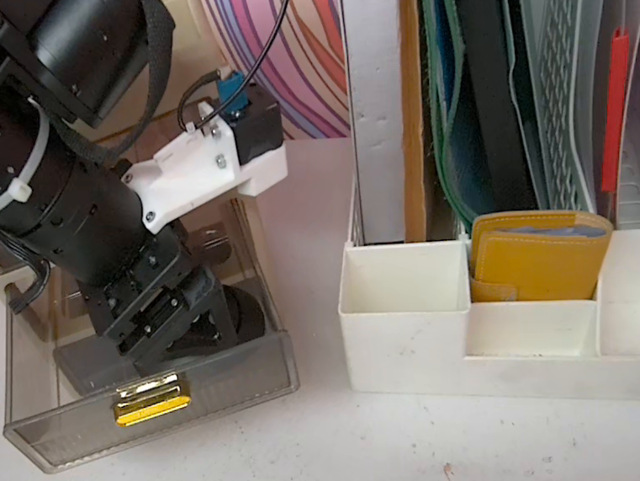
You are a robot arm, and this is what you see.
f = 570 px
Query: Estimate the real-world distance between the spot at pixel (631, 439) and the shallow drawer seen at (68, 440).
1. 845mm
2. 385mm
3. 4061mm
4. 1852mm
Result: 2.
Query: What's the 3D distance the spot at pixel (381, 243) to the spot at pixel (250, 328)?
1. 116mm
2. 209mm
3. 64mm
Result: 2.
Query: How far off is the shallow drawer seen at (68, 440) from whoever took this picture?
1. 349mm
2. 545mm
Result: 1.
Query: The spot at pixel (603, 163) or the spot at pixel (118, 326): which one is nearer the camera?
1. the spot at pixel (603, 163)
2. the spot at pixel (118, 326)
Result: 2.
